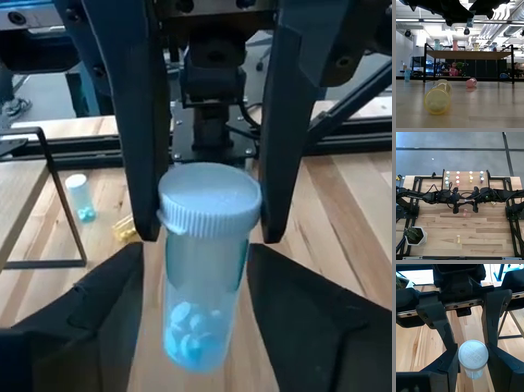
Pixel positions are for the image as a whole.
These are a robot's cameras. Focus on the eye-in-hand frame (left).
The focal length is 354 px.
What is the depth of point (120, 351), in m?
0.07
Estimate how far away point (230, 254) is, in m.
0.10
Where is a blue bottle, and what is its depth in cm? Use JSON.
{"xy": [199, 284], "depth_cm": 10.8}
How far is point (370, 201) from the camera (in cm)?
44.8
